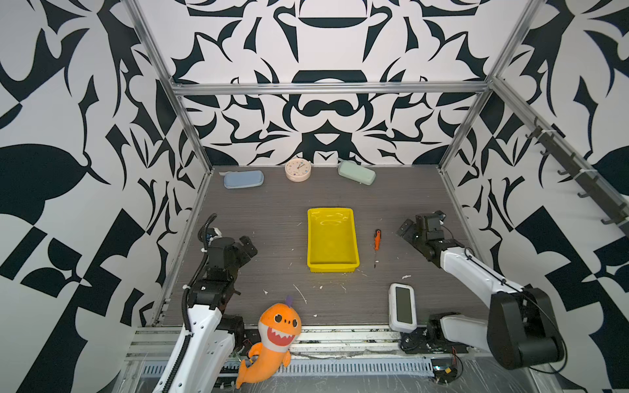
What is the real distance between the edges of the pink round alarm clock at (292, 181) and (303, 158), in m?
0.135
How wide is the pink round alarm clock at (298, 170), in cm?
12.9
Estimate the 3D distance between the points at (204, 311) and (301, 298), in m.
0.391
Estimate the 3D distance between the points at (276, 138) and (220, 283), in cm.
75.7
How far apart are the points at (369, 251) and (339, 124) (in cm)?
55.8
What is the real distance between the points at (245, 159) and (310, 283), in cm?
70.7
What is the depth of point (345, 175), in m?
1.184
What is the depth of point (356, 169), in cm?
120.1
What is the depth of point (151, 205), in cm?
87.1
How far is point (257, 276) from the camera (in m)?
0.895
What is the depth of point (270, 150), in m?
1.211
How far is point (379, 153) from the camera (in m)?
1.227
